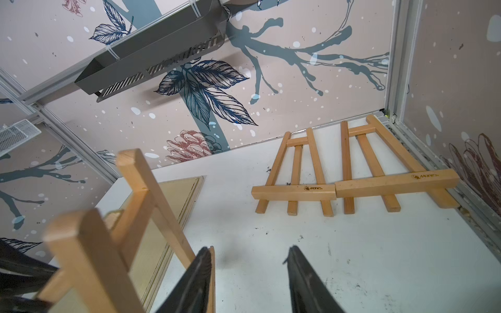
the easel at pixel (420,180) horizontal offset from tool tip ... Right 30.5 centimetres
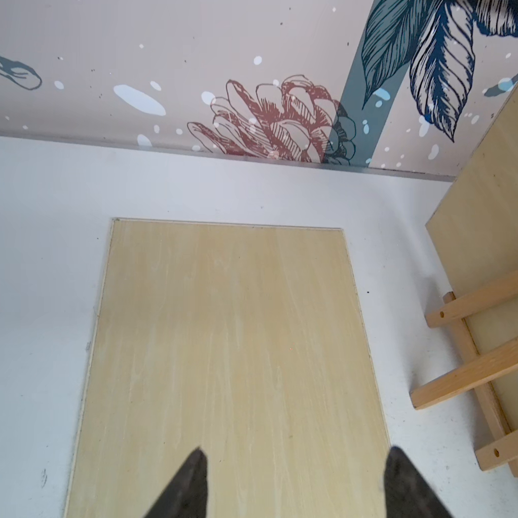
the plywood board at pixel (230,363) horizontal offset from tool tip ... Left 6.5 centimetres
